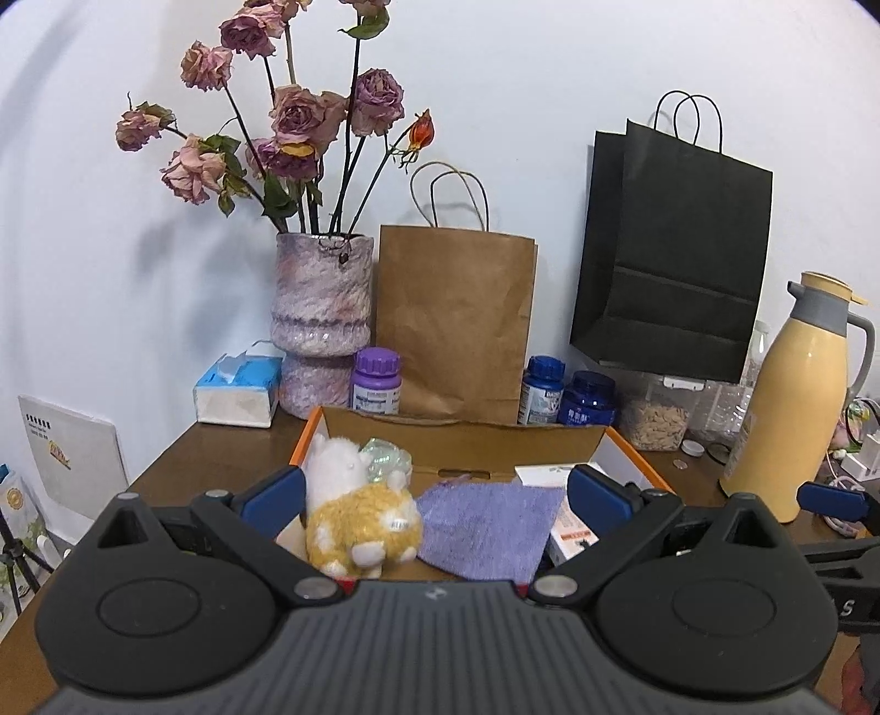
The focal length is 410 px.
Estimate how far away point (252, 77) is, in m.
0.466
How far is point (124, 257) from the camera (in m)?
0.552
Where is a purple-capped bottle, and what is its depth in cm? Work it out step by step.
Location: (377, 380)
Opposite edges: (352, 378), (401, 383)
Apparent size = √((401 - 352)² + (383 - 378)²) = 49 px
True size ≈ 6.0 cm
Distance from the camera = focal length · true size / apparent size = 410 · 6.0 / 49 = 50.2 cm
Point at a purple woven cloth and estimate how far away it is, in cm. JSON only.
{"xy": [484, 532], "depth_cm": 30.7}
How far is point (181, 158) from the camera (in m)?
0.311
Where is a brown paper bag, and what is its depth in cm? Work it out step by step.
Location: (454, 306)
Opposite edges: (377, 286), (532, 300)
Apparent size = √((532 - 377)² + (300 - 286)²) = 156 px
True size ≈ 20.4 cm
Distance from the camera = focal length · true size / apparent size = 410 · 20.4 / 156 = 53.6 cm
